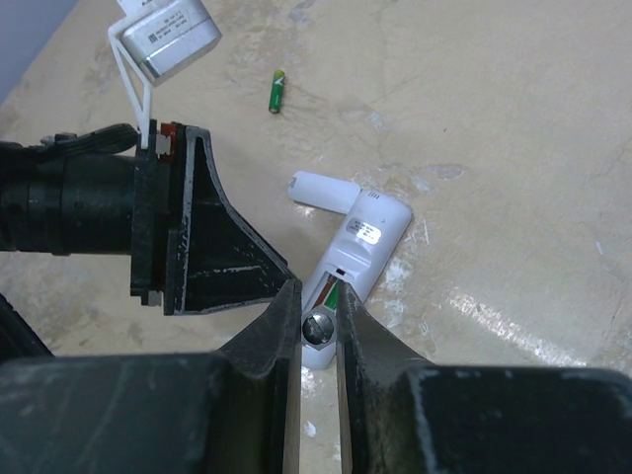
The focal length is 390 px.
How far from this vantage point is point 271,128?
0.368m

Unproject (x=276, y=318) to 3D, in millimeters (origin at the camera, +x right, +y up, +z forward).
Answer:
(-13, -20, 102)

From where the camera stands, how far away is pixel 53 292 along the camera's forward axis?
0.395m

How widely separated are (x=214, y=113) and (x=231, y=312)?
0.206 meters

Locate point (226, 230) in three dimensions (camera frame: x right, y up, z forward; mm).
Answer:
(-55, 7, 218)

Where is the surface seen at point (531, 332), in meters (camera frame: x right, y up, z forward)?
(0.138, -0.059, 0.257)

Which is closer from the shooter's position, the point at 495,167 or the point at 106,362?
the point at 106,362

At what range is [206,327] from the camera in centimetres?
33.0

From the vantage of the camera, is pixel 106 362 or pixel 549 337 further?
pixel 549 337

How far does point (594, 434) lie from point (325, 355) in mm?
259

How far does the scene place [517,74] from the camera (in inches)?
12.18

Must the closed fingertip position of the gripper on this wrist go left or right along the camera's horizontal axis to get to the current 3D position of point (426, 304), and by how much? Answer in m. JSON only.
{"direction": "right", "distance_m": 0.076}

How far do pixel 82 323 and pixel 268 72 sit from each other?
30.6 centimetres

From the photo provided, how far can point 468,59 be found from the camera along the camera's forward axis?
326mm

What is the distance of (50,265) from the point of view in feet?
1.331

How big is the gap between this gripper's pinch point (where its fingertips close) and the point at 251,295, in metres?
0.098

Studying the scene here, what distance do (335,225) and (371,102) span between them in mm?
117

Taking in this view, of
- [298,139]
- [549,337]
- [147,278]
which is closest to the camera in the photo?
[147,278]

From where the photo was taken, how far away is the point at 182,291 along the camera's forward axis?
8.13 inches

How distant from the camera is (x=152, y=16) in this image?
170 mm

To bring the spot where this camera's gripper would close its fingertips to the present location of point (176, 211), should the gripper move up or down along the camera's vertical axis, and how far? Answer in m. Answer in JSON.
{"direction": "up", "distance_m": 0.034}

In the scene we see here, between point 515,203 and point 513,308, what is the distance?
0.076 m

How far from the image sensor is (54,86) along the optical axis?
491 millimetres

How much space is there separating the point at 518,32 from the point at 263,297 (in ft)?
0.984

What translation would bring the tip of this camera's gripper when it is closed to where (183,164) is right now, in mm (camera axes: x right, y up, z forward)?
(-70, 58, 46)

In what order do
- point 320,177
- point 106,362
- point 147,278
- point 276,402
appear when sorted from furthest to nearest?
point 320,177 > point 147,278 > point 276,402 > point 106,362
